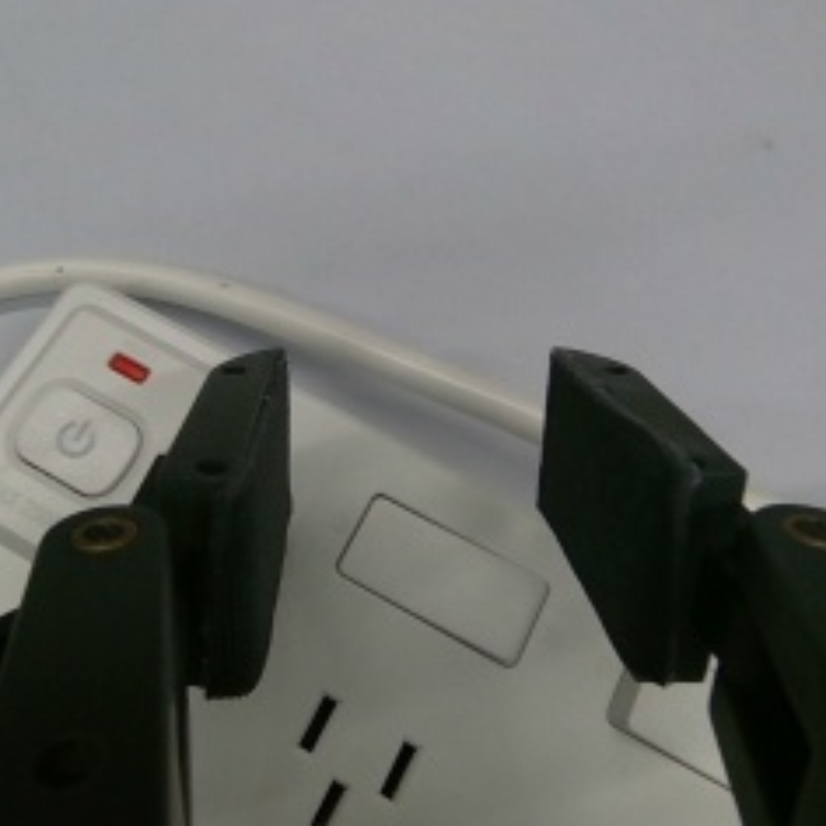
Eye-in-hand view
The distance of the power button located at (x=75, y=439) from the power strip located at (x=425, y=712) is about 2.5 inches.
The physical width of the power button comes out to 0.7 inches.
